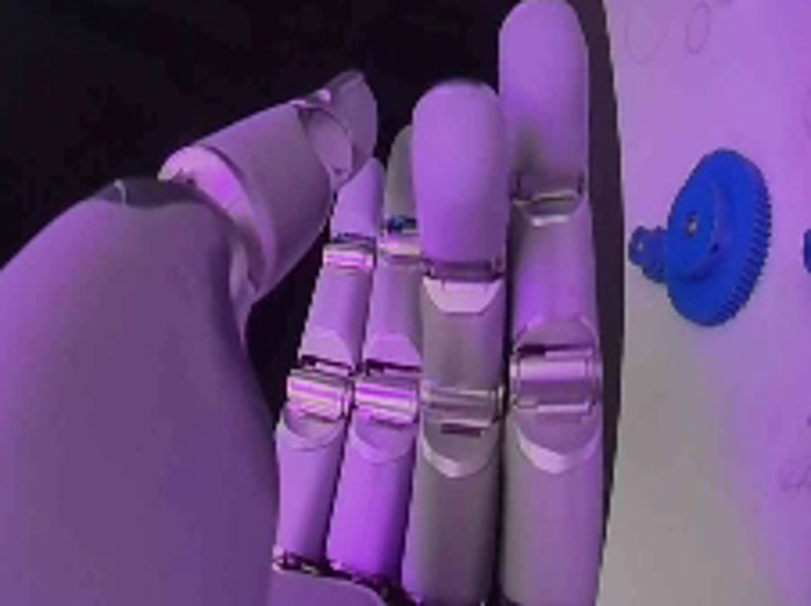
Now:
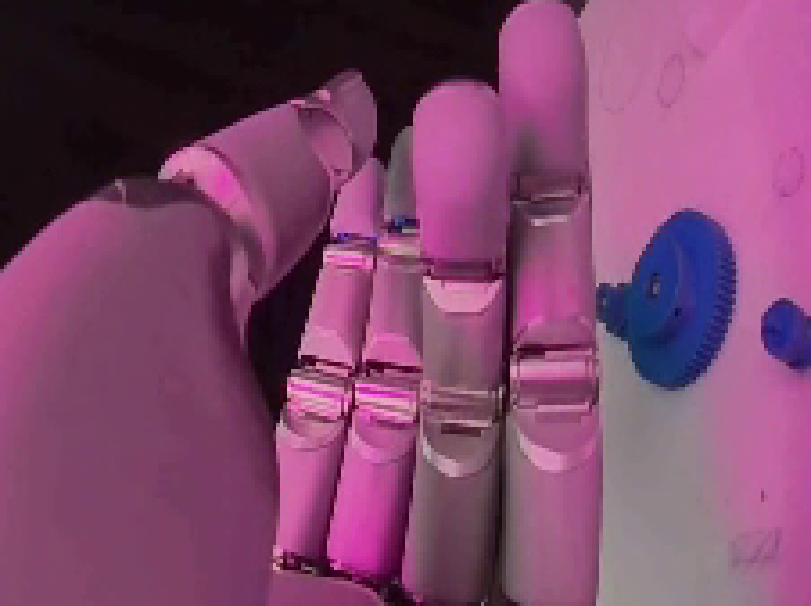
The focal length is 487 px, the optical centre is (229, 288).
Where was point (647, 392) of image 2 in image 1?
[688, 331]
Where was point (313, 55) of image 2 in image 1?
[327, 21]
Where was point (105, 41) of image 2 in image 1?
[118, 18]
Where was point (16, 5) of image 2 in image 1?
out of view
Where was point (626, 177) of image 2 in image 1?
[655, 125]
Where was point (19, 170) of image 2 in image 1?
[35, 150]
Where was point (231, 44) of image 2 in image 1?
[245, 16]
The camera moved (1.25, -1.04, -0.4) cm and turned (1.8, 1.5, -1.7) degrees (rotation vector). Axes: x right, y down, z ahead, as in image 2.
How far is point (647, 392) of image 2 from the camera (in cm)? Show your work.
In image 1: (688, 331)
Lens distortion: too large to triangulate
Depth ≈ 16.8 cm
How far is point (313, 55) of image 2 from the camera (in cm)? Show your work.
In image 1: (327, 21)
Lens distortion: too large to triangulate
Depth ≈ 70.7 cm
